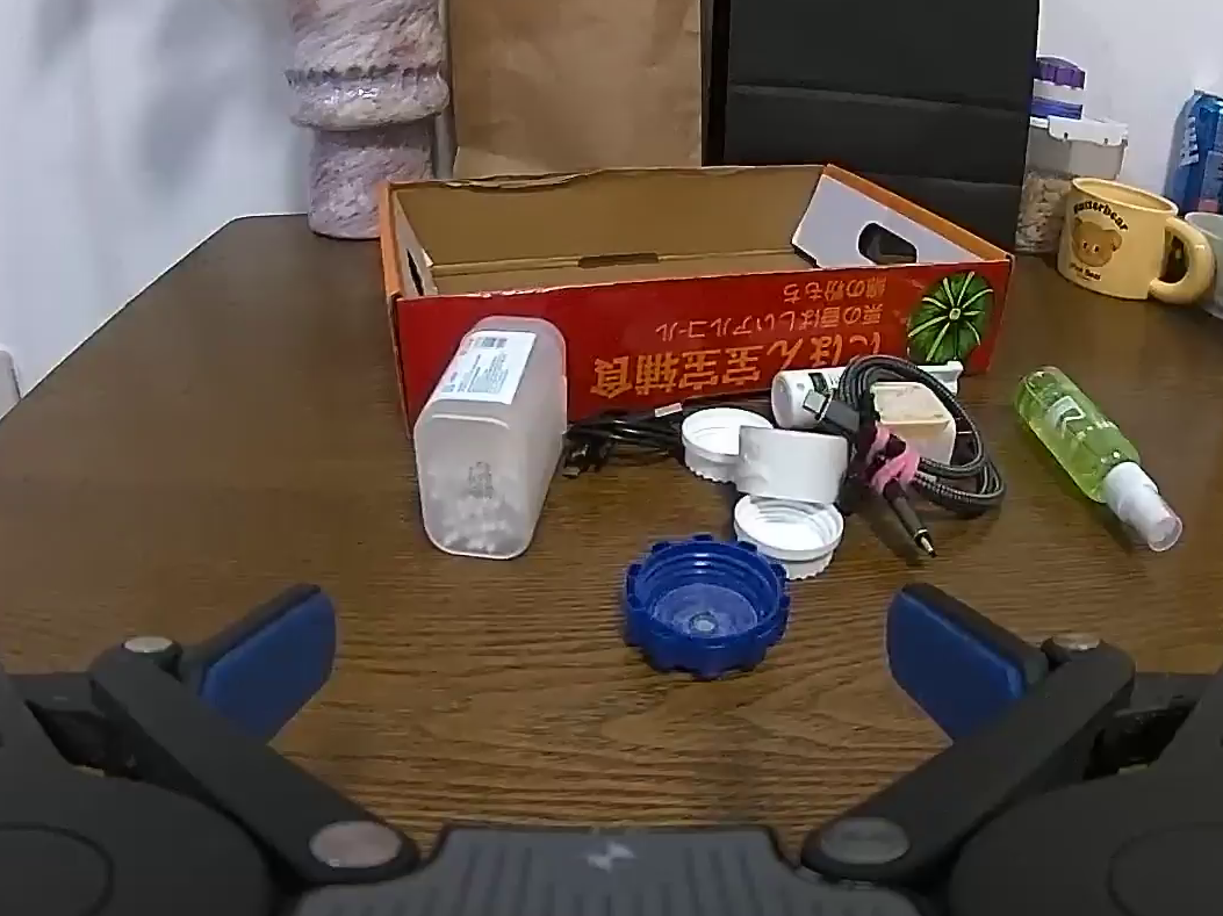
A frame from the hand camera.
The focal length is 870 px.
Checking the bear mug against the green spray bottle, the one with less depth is the green spray bottle.
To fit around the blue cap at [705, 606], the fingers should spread 2 inches.
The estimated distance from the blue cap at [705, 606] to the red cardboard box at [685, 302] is 6 inches.
